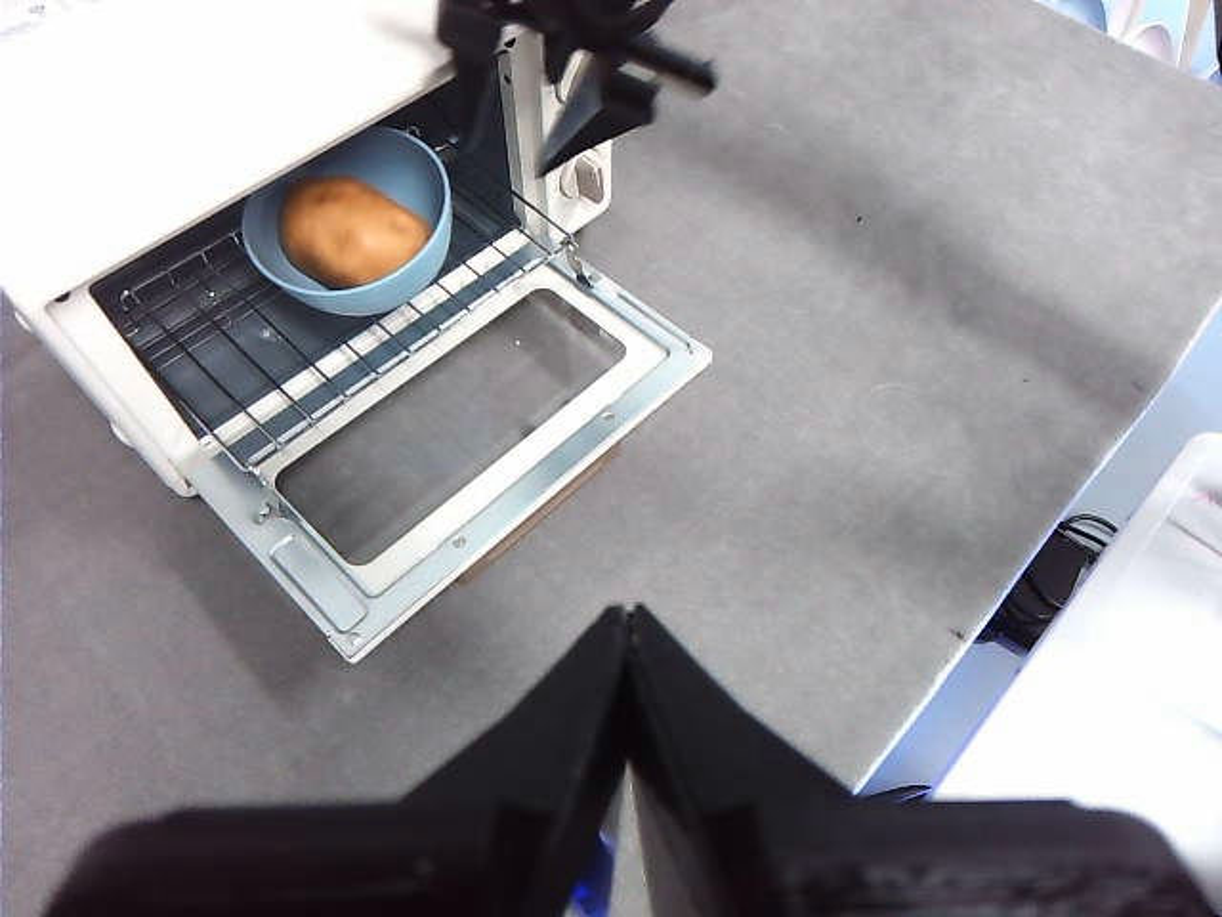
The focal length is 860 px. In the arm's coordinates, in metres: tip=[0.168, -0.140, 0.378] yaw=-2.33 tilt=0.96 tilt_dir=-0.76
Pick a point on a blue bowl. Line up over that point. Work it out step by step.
Blue bowl: pixel (363, 300)
Where the gripper would land: below the image
Error right in the image: about -0.154 m
Error up in the image: about 0.322 m
Image right, in the arm's axes = (cos(yaw), sin(yaw)) = (cos(-2.33), sin(-2.33)) = (-0.688, -0.725)
Image up, in the arm's axes = (-sin(yaw), cos(yaw)) = (0.725, -0.688)
Move = error right * image right + error up * image up = -0.154 * (-0.688, -0.725) + 0.322 * (0.725, -0.688) = (0.339, -0.110) m
New position = tip + move = (0.168, -0.140) + (0.339, -0.110) = (0.507, -0.250) m
Length of the move = sqrt(0.339^2 + (-0.110)^2) = 0.356 m
Already lined up (within 0.02 m)? 0.356 >= 0.02, so no
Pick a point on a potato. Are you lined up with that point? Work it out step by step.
Potato: pixel (352, 230)
Where the gripper would land: below the image
Error right in the image: about -0.154 m
Error up in the image: about 0.343 m
Image right, in the arm's axes = (cos(yaw), sin(yaw)) = (cos(-2.33), sin(-2.33)) = (-0.688, -0.725)
Image up, in the arm's axes = (-sin(yaw), cos(yaw)) = (0.725, -0.688)
Move = error right * image right + error up * image up = -0.154 * (-0.688, -0.725) + 0.343 * (0.725, -0.688) = (0.355, -0.124) m
New position = tip + move = (0.168, -0.140) + (0.355, -0.124) = (0.523, -0.264) m
Length of the move = sqrt(0.355^2 + (-0.124)^2) = 0.376 m
Lined up (within 0.02 m)? 0.376 >= 0.02, so no
